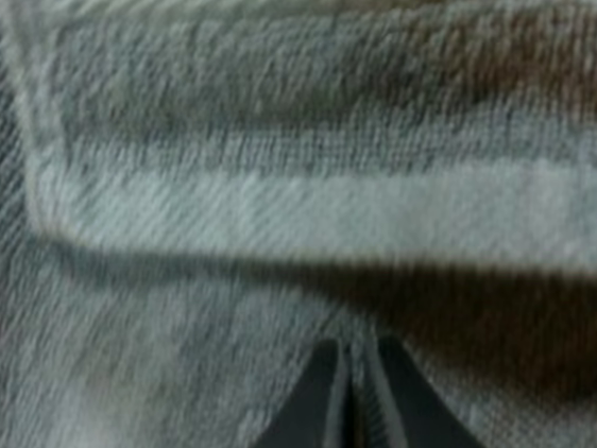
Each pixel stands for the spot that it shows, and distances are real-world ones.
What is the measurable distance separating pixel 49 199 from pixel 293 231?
0.065 meters

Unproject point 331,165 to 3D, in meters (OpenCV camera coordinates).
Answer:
(0.008, -0.014, 0.152)

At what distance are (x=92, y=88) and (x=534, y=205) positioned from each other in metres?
0.107

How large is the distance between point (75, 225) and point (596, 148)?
12.4 centimetres

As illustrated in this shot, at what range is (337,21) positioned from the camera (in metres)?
0.145

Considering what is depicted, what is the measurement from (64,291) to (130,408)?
35mm

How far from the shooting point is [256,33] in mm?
149

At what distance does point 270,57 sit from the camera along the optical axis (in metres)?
0.149

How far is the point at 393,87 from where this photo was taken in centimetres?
14.6

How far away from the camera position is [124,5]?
0.156 meters

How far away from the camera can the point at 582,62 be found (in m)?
0.138

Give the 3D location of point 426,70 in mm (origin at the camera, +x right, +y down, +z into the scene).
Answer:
(28, -34, 144)

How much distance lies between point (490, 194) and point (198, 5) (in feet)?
0.260

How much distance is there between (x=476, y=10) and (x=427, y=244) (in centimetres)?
5.2

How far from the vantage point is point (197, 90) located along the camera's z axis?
0.153 metres

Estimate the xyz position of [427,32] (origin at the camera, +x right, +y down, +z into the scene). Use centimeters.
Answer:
(2.8, -4.2, 14.2)

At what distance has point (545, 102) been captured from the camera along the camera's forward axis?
141mm

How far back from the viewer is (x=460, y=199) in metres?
0.145
